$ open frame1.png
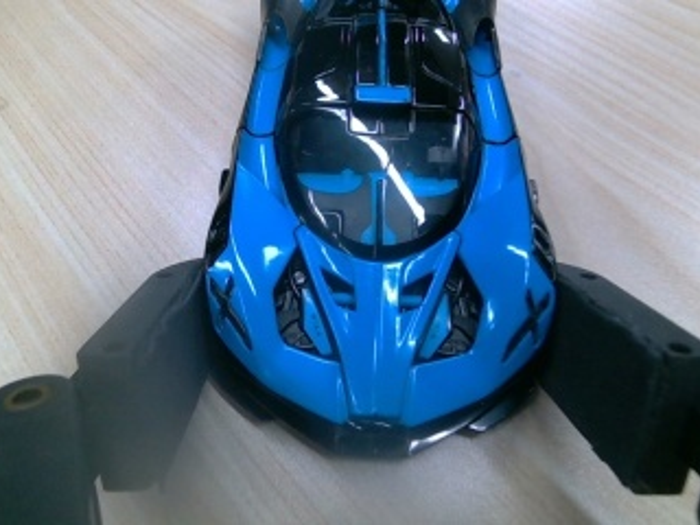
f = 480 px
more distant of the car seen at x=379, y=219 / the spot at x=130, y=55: spot at x=130, y=55
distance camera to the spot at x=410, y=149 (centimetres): 8.7
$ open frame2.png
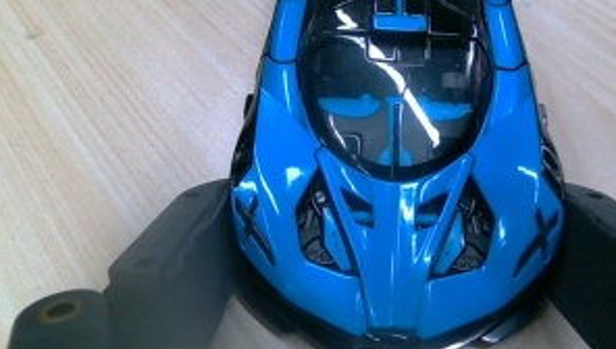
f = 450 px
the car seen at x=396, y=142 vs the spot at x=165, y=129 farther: spot at x=165, y=129
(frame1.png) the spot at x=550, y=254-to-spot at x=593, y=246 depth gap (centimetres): 3.7
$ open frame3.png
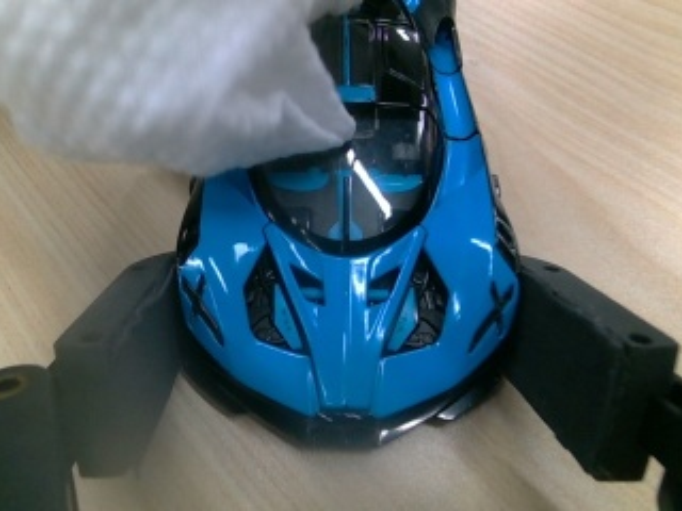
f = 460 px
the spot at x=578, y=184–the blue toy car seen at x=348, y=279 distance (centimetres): 8.8
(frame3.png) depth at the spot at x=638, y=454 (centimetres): 6.8
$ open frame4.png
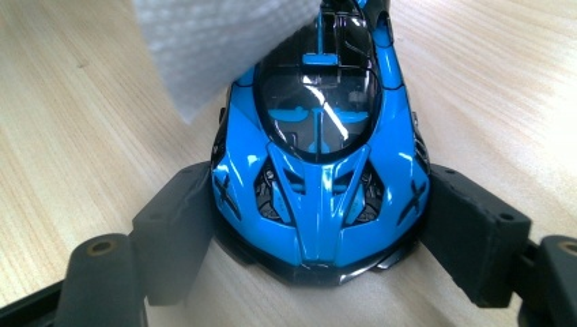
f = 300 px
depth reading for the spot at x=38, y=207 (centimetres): 10.8
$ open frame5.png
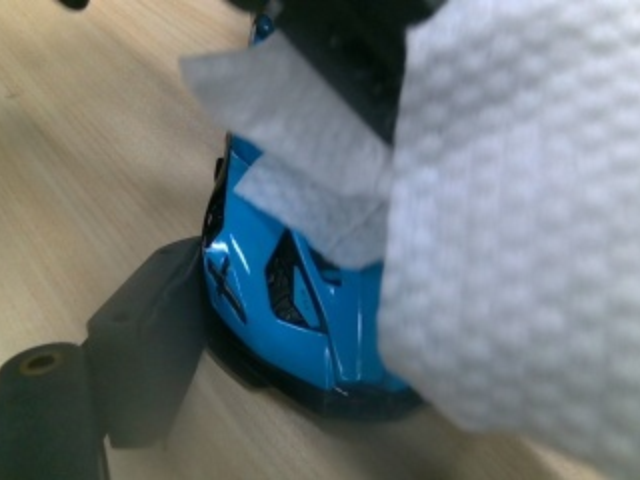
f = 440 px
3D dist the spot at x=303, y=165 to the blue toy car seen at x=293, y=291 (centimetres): 2.2
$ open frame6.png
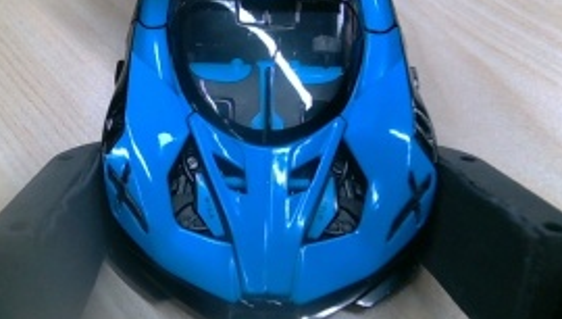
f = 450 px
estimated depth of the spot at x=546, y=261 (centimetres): 6.6
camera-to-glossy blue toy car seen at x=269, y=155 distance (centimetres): 7.8
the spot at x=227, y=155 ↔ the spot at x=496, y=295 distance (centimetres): 4.6
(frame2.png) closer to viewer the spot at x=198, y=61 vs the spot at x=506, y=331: spot at x=506, y=331
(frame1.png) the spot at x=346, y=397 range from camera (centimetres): 7.4
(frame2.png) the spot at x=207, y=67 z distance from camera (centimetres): 14.0
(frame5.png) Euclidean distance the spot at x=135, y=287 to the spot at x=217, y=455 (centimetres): 4.3
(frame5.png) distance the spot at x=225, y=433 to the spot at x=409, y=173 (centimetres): 6.8
